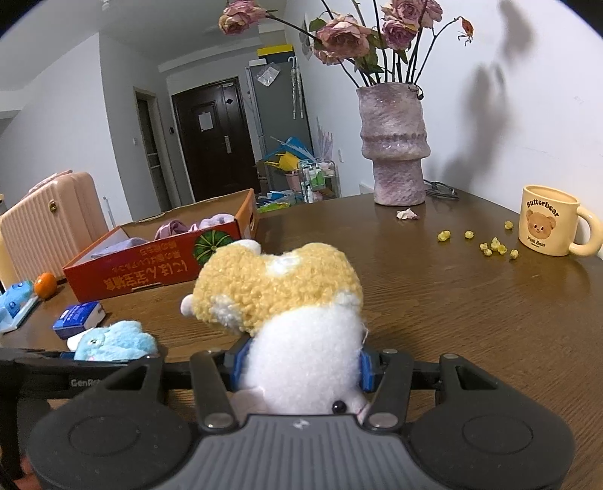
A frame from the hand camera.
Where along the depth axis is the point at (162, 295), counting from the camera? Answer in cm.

35.1 cm

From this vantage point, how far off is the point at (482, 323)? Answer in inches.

8.1 in

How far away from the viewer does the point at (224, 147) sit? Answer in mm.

4289 mm

